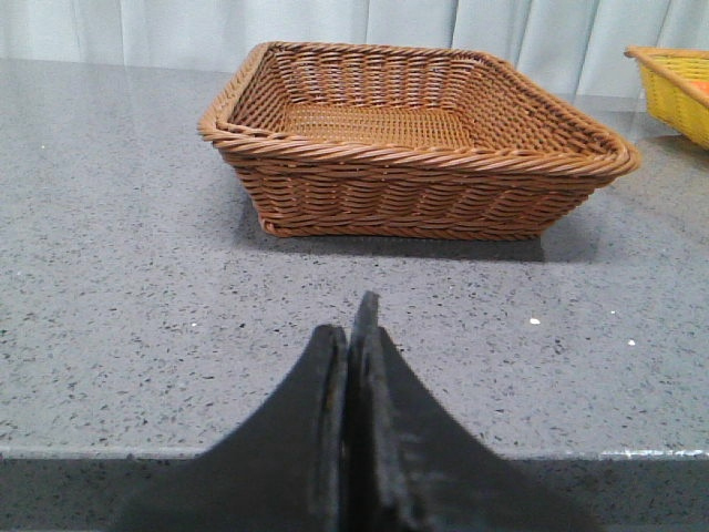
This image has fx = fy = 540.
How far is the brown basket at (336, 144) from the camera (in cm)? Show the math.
Physical size ≈ 23.2 cm
Opposite edges: (204, 137), (630, 145)
Size in pixels = sqrt((630 - 204)^2 + (145 - 137)^2) = 426 px
Distance from the camera = focal length * physical size / size in pixels = 540 * 23.2 / 426 = 29.4 cm
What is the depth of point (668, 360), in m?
0.242
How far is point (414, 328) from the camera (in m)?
0.250
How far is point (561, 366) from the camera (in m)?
0.234
